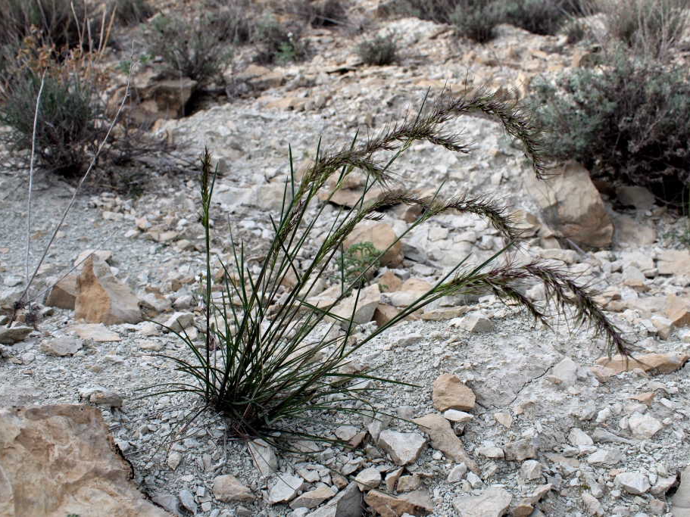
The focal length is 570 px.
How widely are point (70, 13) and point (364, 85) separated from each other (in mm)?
3408

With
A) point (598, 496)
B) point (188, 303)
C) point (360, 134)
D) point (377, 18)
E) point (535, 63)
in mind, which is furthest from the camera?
point (377, 18)

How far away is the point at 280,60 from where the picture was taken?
5.98 m

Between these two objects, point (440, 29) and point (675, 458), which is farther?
point (440, 29)

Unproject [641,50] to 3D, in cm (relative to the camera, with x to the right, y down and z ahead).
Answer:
(235, -165, 444)

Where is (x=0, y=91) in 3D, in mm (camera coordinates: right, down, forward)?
(-2500, -1215, 4192)

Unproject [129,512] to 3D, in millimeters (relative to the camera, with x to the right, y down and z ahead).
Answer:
(-519, 614, 1385)

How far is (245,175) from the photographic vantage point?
4.14 m

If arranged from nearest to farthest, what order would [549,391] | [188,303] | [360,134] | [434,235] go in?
[549,391] < [188,303] < [434,235] < [360,134]

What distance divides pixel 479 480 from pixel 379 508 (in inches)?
11.9

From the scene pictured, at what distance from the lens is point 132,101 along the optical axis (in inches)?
195

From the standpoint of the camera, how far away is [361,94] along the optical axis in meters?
4.99

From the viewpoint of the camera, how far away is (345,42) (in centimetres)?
637

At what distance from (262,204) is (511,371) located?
2288 mm

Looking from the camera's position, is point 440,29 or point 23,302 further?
point 440,29

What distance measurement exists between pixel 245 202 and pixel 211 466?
2.42 meters

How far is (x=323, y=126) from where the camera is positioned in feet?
15.1

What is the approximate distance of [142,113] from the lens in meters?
4.97

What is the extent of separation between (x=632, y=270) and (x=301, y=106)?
3.05m

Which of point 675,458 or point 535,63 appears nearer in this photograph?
point 675,458

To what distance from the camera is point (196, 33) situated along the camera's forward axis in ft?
18.0

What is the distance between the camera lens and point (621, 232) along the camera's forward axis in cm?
366

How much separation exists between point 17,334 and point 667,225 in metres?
3.69
